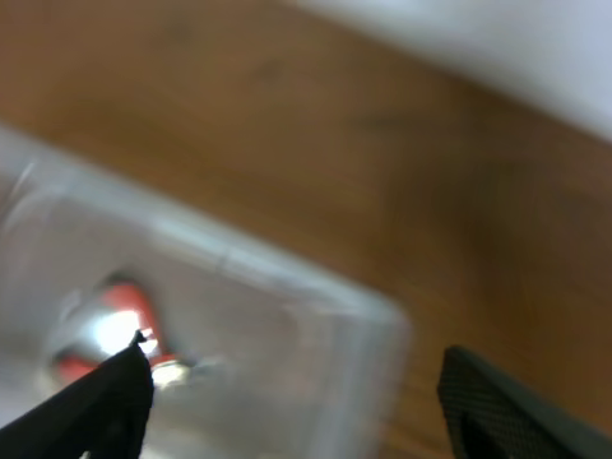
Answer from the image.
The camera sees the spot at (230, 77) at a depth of 14.5 inches.
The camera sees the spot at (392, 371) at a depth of 13.7 inches.
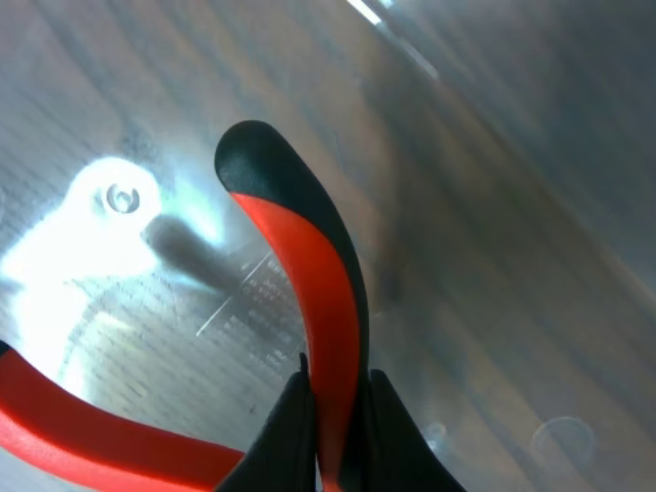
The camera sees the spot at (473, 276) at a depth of 5.2 inches.
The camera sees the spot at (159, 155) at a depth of 4.8 inches.
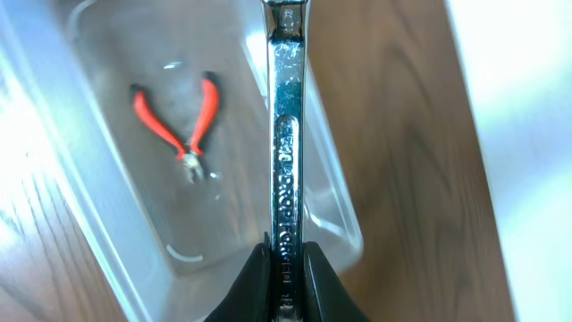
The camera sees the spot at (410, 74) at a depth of 14.6 inches.
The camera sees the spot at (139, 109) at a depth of 11.3 inches.
